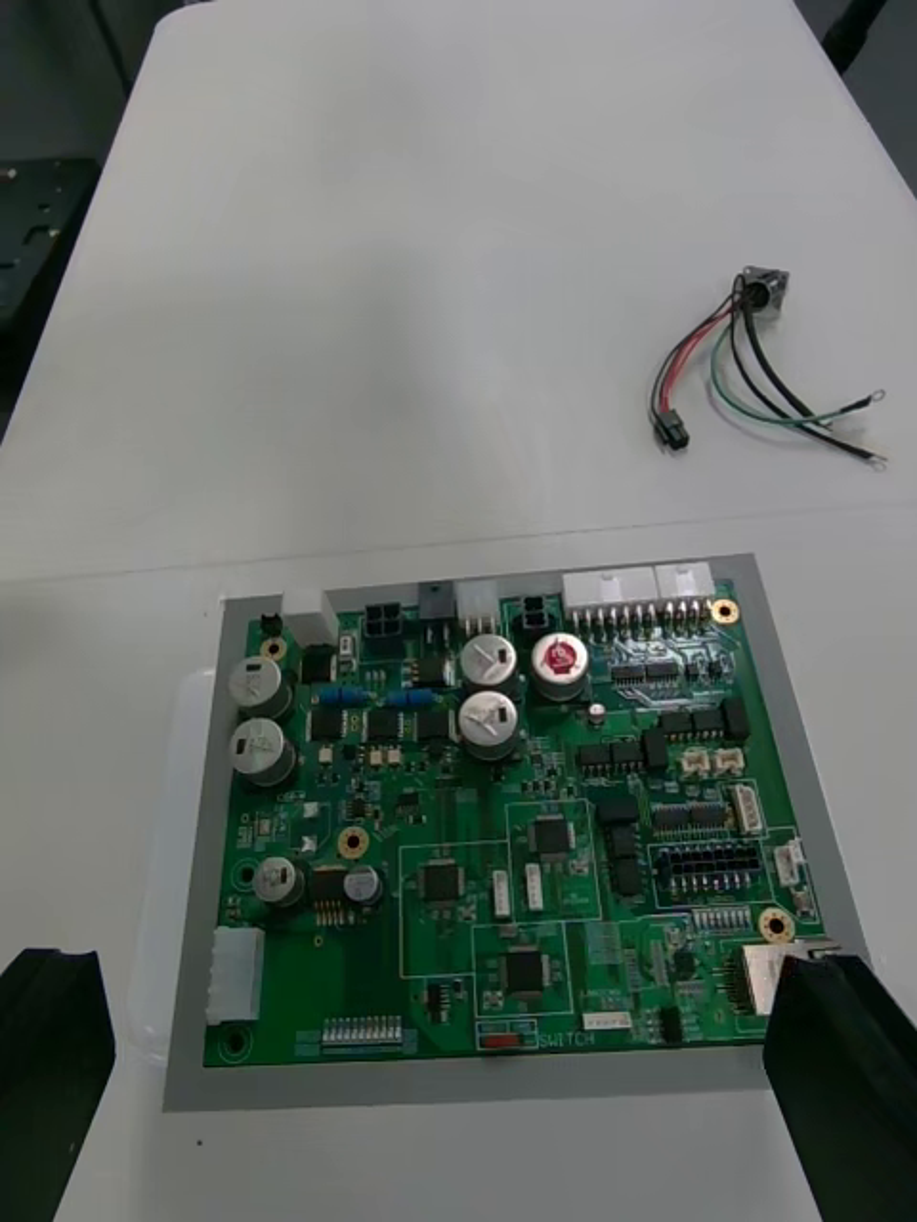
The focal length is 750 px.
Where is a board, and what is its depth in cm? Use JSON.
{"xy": [591, 881], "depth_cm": 21.9}
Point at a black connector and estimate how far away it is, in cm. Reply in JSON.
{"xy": [669, 430], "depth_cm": 47.4}
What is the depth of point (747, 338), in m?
0.52
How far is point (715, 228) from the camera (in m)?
0.59
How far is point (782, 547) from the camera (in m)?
0.43
